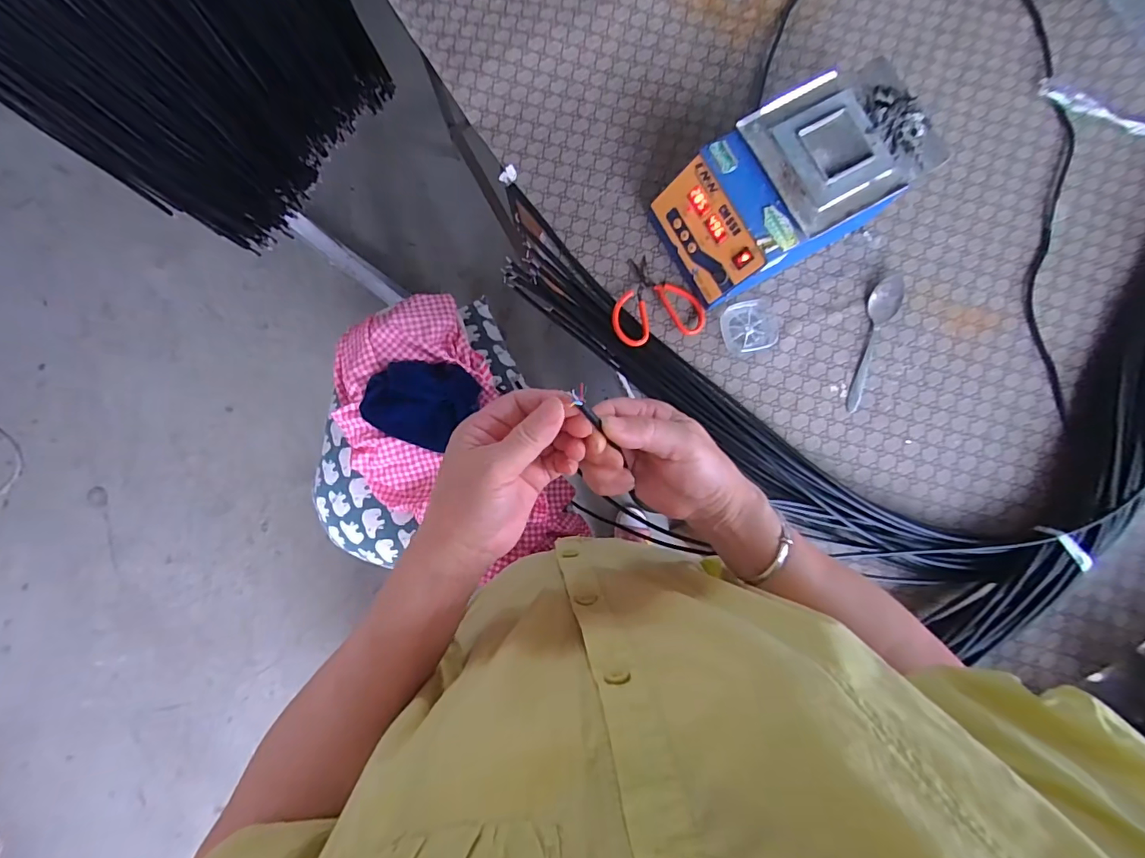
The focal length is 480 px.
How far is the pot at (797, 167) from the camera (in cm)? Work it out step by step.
Opposite edges: (672, 261), (920, 109)
Real size across the line of sight ≈ 30.6 cm
Size in the image = sqrt((920 - 672)^2 + (261 - 109)^2) = 291 px
Depth = focal length * real size / size in the image = 480 * 30.6 / 291 = 50.5 cm
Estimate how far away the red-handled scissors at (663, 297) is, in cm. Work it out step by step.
Opposite edges: (622, 294), (700, 333)
Real size across the line of sight ≈ 10.2 cm
Size in the image = sqrt((700 - 622)^2 + (333 - 294)^2) = 87 px
Depth = focal length * real size / size in the image = 480 * 10.2 / 87 = 56.3 cm
